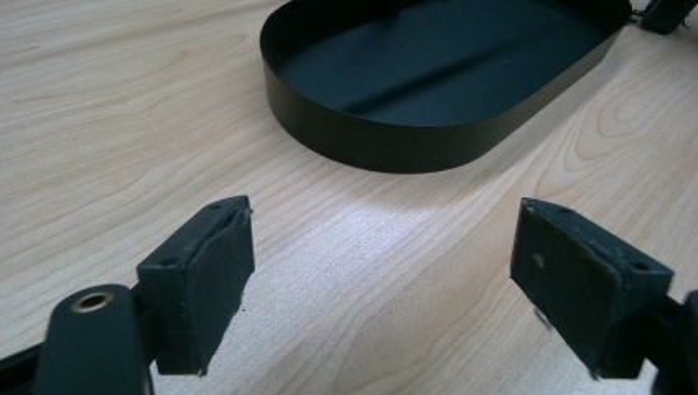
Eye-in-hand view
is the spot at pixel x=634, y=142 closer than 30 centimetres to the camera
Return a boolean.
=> True
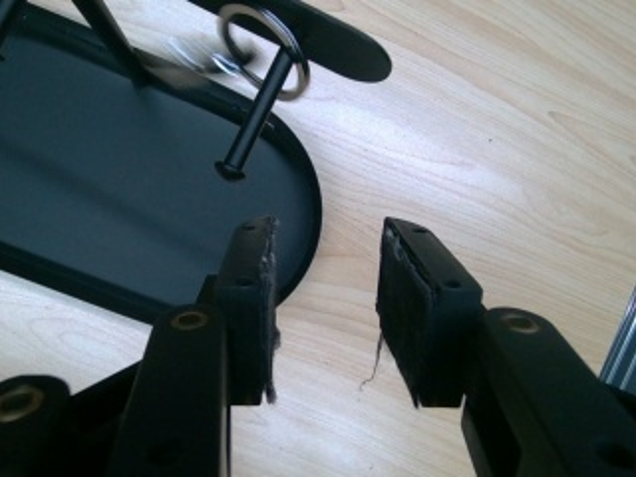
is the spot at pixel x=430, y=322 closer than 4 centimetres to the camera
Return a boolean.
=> False
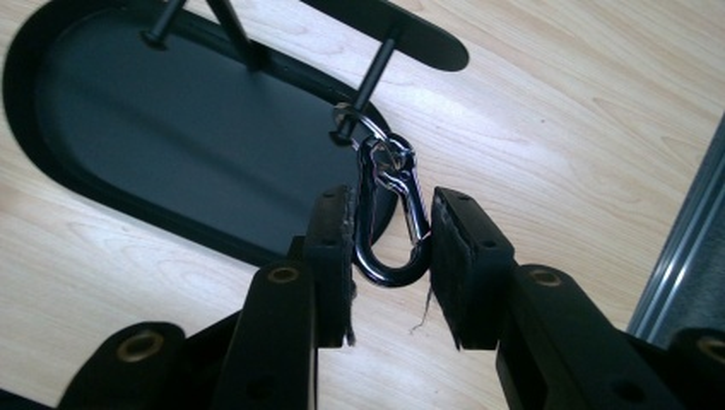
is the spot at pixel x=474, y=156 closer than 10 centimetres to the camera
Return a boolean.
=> False
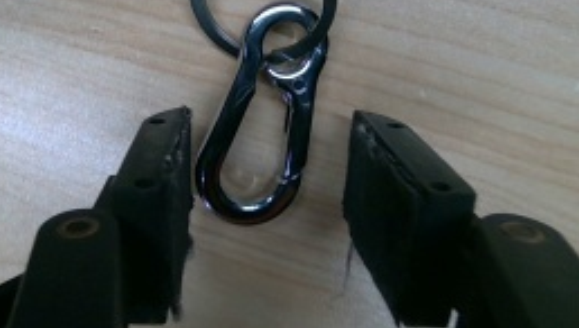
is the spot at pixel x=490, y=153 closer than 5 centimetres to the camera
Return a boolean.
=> False
